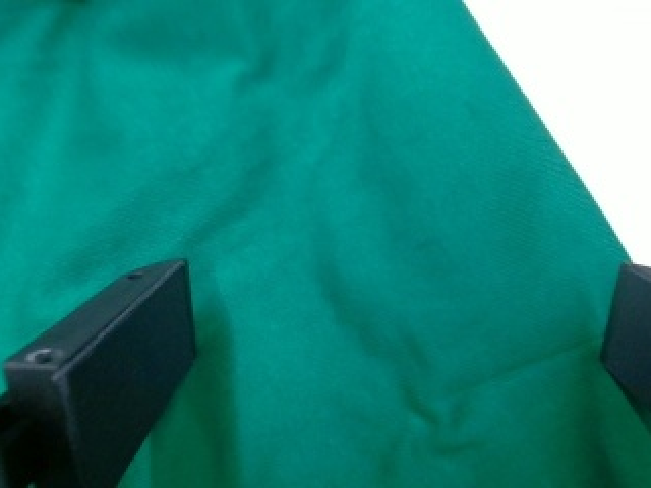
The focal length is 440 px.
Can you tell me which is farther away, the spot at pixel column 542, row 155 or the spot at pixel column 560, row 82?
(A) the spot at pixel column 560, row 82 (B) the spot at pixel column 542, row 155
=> A
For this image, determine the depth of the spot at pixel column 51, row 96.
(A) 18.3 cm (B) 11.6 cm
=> B
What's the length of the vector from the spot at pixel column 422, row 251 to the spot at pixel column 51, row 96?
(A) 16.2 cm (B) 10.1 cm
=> B
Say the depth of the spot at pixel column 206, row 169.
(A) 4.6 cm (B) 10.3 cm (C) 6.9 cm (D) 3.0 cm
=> B
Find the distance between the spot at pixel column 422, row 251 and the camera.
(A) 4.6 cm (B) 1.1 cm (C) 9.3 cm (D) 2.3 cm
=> C
